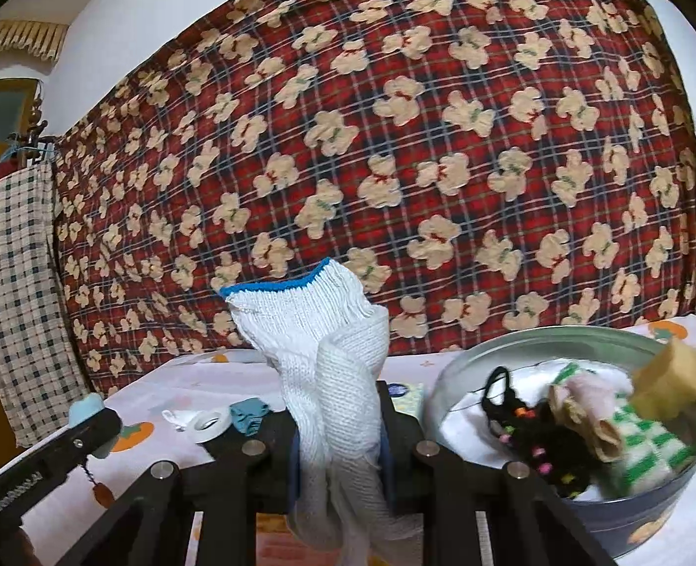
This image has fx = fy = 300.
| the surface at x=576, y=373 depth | 8.7 inches. |
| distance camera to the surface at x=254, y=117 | 16.8 inches. |
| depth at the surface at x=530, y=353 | 12.3 inches. |
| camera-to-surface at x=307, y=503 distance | 3.0 inches. |
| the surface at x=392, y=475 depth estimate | 2.6 inches. |
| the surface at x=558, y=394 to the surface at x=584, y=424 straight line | 2.7 inches. |
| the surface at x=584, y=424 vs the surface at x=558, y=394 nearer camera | The surface at x=584, y=424. |
